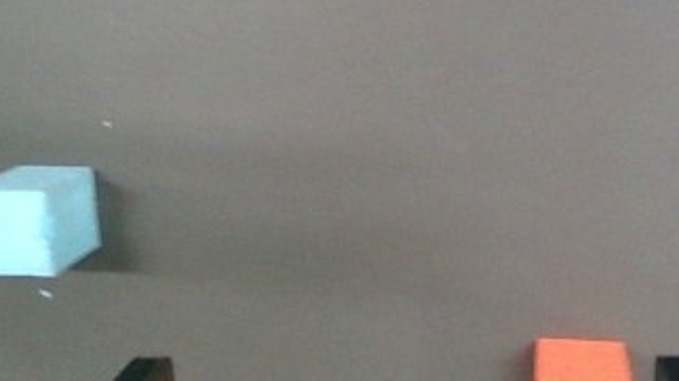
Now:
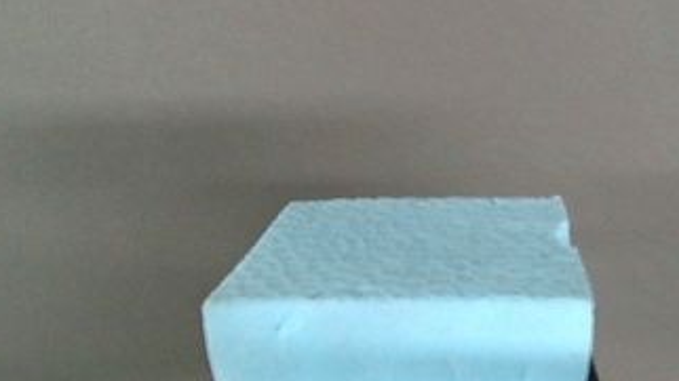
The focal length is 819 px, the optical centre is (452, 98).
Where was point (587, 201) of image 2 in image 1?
[650, 109]
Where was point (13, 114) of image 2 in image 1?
[328, 35]
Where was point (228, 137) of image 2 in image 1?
[448, 57]
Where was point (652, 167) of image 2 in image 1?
out of view
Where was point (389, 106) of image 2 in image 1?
[542, 45]
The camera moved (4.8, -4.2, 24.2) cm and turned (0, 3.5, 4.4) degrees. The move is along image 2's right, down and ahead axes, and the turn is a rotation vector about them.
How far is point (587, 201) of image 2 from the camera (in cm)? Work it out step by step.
Match in image 1: (650, 109)
Lens distortion: small
With the camera's turn undone = (650, 109) rotated by (0, -3.5, -4.4) degrees = (598, 96)
Parallax in y = 96 - 201 = -105 px
Pixels from centre = 96 - 98 = -2 px
Depth = (focal length × move down - pixels from centre × move ahead) / parallax = (819 × (-4.2) - (-2) × 24.2) / (-105) = (-3439.8 - (-48.4)) / (-105) = -3391.4 / (-105) = 32.3 cm
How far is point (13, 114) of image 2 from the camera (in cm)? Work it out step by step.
Match in image 1: (328, 35)
Lens distortion: small
With the camera's turn undone = (328, 35) rotated by (0, -3.5, -4.4) degrees = (272, 46)
Parallax in x = 272 - 13 = 259 px
Pixels from centre = 272 - 452 = -180 px
Depth = (focal length × move right - pixels from centre × move ahead) / parallax = (819 × 4.8 - (-180) × 24.2) / 259 = (3931.2 - (-4356)) / 259 = 8287.2 / 259 = 32.0 cm
